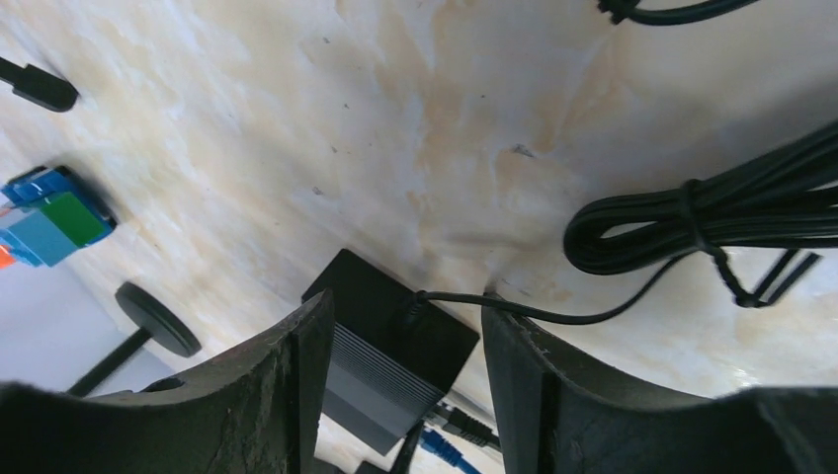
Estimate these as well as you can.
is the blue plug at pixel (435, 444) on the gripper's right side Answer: Yes.
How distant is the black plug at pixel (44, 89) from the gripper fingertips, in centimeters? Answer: Approximately 20.4 centimeters.
